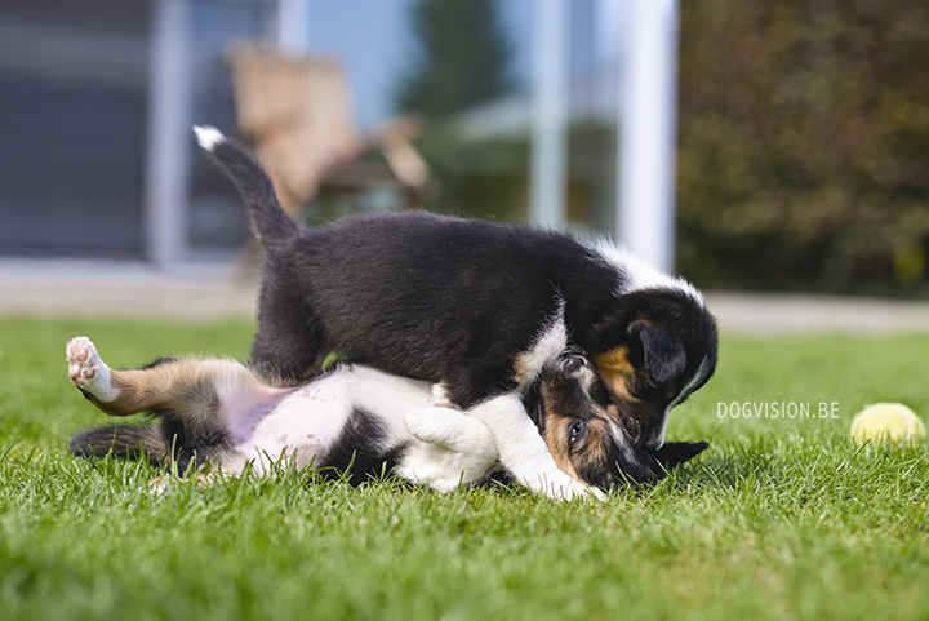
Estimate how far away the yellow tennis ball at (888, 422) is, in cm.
295.3
